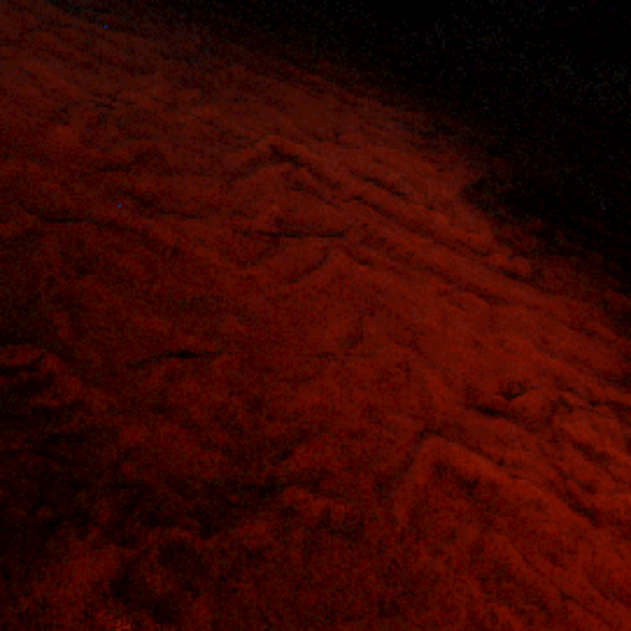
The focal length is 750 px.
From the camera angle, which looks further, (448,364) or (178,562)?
(448,364)

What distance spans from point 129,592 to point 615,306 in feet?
7.22

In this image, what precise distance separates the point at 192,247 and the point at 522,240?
150cm

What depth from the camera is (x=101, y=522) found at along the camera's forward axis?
1.23 m

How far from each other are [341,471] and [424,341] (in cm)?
63

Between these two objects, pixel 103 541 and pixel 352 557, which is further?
pixel 352 557

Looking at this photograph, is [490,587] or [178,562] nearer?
[178,562]

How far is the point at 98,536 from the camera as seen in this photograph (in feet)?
3.95

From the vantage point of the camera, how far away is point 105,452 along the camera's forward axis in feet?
4.43

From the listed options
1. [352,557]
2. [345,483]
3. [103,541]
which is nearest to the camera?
[103,541]

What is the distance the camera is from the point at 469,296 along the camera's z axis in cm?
241

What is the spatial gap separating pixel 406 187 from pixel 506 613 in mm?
1698

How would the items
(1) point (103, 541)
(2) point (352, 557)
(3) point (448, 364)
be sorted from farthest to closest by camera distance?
(3) point (448, 364)
(2) point (352, 557)
(1) point (103, 541)

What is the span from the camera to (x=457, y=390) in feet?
6.66

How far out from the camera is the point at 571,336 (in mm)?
2521

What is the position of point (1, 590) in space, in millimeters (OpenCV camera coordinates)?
(-467, 400, 1095)

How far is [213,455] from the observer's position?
1.47 m

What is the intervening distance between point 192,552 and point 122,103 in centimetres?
170

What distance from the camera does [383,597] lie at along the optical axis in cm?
144

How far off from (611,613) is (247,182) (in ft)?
4.71

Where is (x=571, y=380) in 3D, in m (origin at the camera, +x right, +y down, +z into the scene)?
(0.69, 0.16, 2.32)

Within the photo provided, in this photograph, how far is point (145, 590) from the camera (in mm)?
1202

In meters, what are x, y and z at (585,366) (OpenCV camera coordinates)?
(0.77, 0.13, 2.44)
